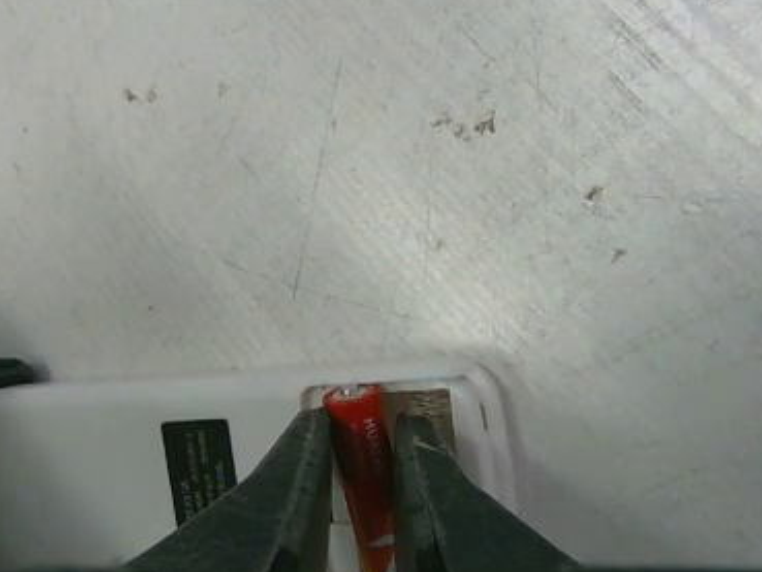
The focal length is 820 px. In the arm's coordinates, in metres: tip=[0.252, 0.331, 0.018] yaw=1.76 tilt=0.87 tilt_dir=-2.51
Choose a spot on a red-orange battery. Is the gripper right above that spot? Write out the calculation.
Red-orange battery: pixel (364, 455)
Spot straight below the gripper: (359, 436)
Gap right in the picture ≈ 0.004 m
Gap up in the picture ≈ -0.003 m
Picture right, in the arm's axes = (cos(yaw), sin(yaw)) = (cos(1.76), sin(1.76)) = (-0.188, 0.982)
Picture up, in the arm's axes = (-sin(yaw), cos(yaw)) = (-0.982, -0.188)
Move = gap right × picture right + gap up × picture up = 0.004 × (-0.188, 0.982) + (-0.003) × (-0.982, -0.188) = (0.002, 0.004) m
Goal = tip + move = (0.252, 0.331) + (0.002, 0.004) = (0.254, 0.335) m
Distance to move = √(0.002² + 0.004²) = 0.004 m
Lined up (within 0.02 m)? 0.004 < 0.02, so yes
